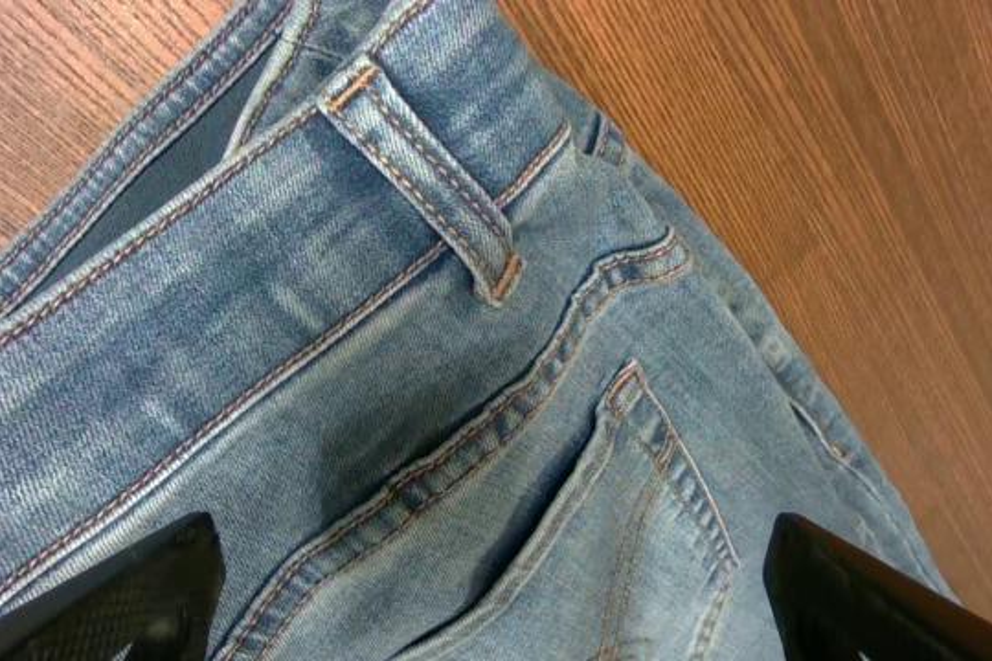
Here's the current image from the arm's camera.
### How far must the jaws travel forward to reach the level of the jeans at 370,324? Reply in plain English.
Along where the gripper points, the separation between its tips and the jeans at 370,324 is 7.3 centimeters.

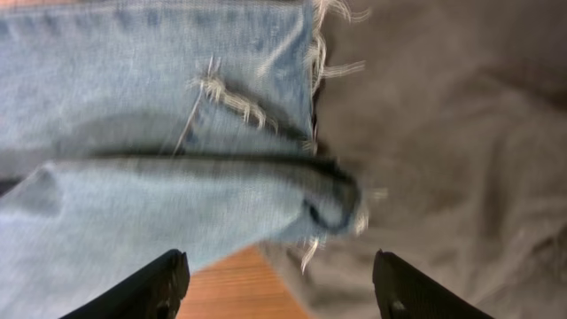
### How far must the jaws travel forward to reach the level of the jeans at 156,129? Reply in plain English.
Along where the gripper points, the separation between its tips and the jeans at 156,129 is 8.9 centimeters.

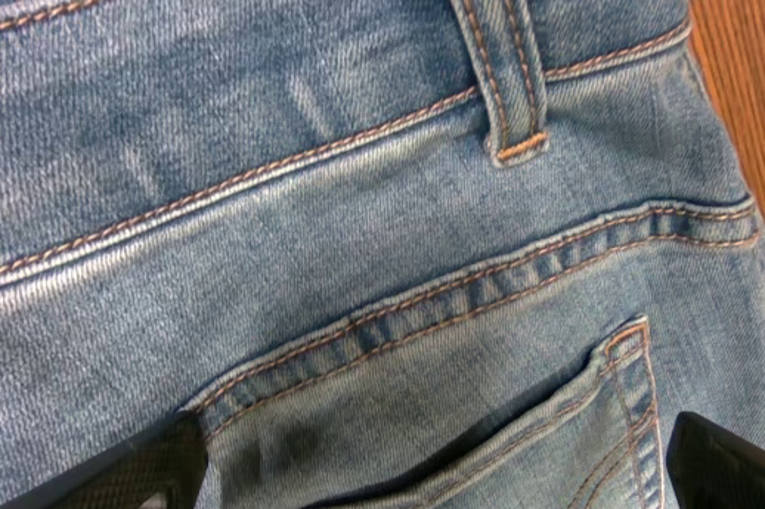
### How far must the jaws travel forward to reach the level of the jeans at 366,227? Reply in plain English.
Along where the gripper points, the separation between its tips and the jeans at 366,227 is 3.7 centimeters.

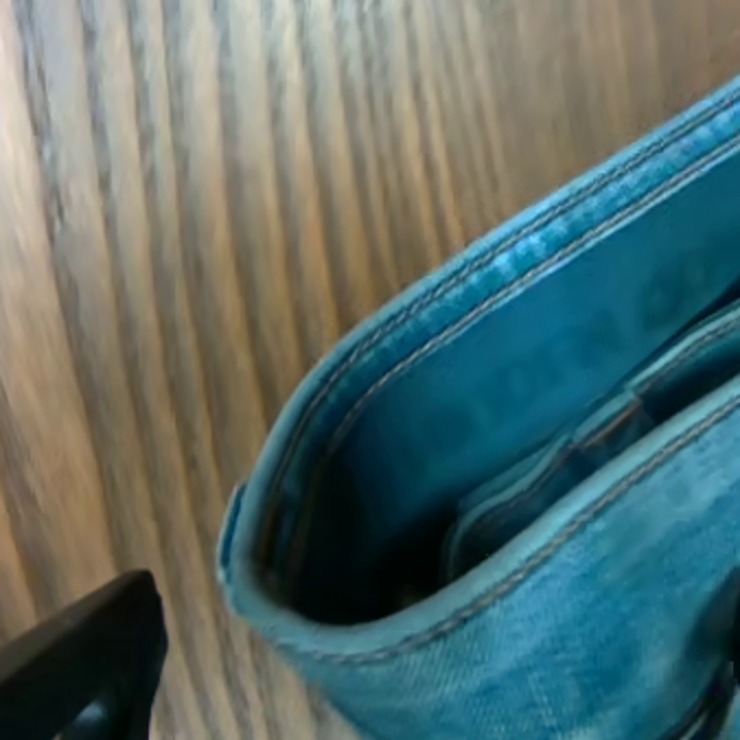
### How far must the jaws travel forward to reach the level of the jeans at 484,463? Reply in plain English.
Along where the gripper points, the separation between its tips and the jeans at 484,463 is 2.6 centimeters.

